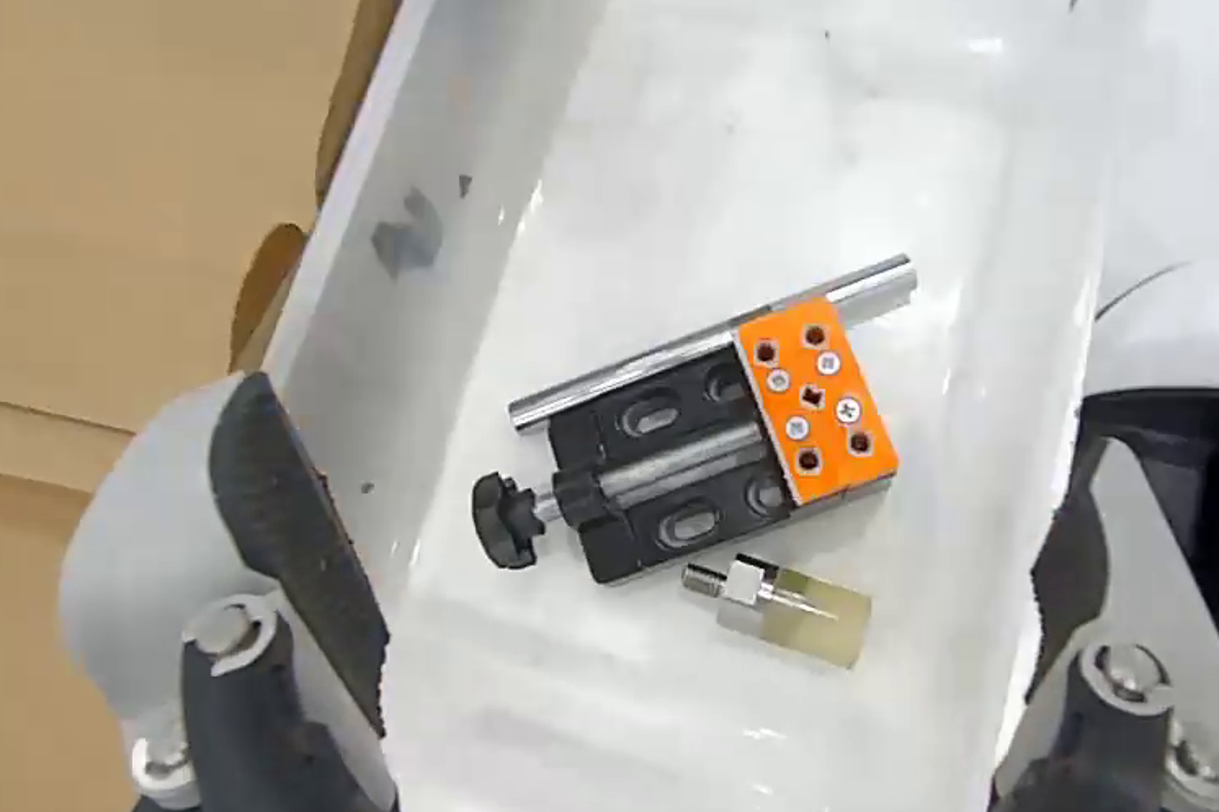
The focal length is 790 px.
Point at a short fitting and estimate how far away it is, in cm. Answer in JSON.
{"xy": [780, 603], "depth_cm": 26.6}
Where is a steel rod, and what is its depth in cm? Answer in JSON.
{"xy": [709, 343], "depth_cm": 27.8}
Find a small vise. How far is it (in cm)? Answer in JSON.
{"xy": [709, 451], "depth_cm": 26.1}
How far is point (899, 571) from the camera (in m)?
0.26
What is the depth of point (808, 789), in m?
0.26
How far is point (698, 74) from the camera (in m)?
0.31
